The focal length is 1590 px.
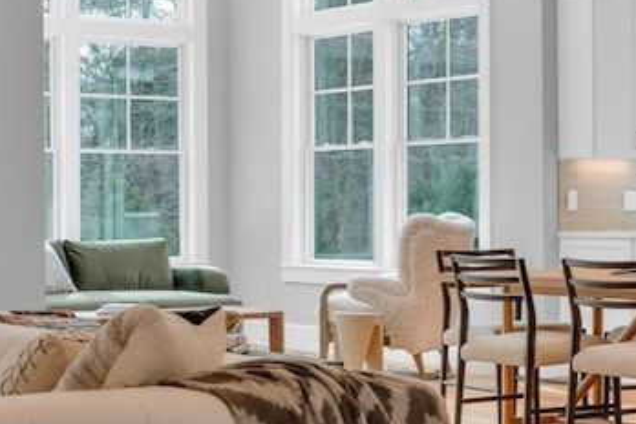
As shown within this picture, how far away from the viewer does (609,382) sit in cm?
751

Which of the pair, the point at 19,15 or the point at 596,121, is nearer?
the point at 19,15

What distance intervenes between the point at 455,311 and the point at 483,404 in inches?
35.0

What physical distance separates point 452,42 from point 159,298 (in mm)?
2475

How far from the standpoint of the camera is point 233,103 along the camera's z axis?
11917 millimetres

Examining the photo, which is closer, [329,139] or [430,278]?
[430,278]

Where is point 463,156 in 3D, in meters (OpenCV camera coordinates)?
(0.92, -0.35, 10.18)

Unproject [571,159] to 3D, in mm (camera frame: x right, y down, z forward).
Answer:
(1488, -306, 9489)

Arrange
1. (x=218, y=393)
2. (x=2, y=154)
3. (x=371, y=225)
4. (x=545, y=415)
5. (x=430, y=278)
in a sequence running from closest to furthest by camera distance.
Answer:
(x=218, y=393) → (x=2, y=154) → (x=545, y=415) → (x=430, y=278) → (x=371, y=225)

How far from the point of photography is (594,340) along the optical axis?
700 cm

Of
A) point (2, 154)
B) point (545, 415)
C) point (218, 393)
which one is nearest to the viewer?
point (218, 393)

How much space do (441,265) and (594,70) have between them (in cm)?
229

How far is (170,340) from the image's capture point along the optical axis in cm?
310

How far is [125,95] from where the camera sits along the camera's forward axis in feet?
37.7

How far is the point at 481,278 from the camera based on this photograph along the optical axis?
6931 millimetres

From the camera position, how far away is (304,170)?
1146 centimetres

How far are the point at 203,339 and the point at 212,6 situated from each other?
28.5 ft

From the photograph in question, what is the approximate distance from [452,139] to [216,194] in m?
2.32

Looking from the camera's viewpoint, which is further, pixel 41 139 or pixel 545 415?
pixel 545 415

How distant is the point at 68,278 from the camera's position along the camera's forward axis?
397 inches

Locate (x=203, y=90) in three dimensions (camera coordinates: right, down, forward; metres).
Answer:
(-0.84, -0.90, 11.75)

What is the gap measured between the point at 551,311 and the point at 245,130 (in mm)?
3288

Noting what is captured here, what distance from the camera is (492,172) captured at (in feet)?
32.0
